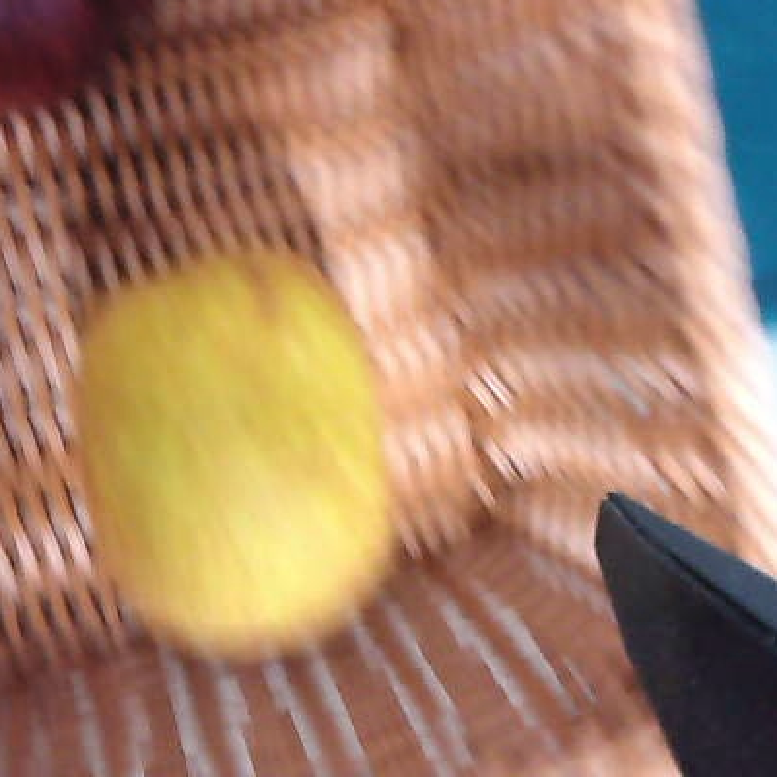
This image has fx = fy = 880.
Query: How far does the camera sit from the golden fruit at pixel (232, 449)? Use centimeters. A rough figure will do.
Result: 14cm
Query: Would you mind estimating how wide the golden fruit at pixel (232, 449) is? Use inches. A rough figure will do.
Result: 2in
